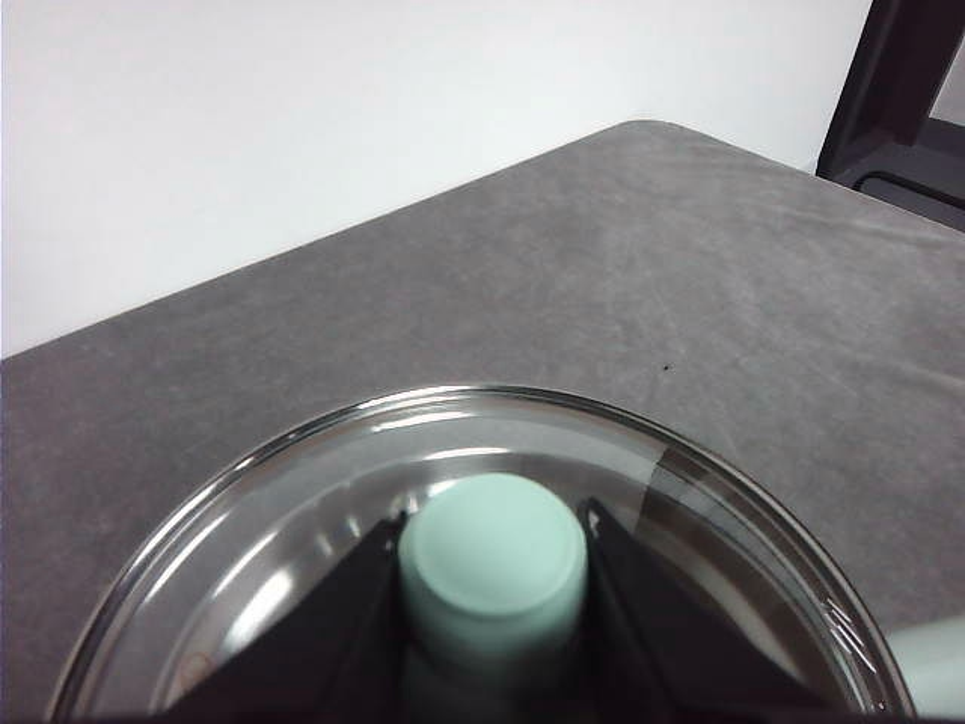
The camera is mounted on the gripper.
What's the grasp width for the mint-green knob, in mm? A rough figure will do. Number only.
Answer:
26
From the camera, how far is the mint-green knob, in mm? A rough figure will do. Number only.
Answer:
97
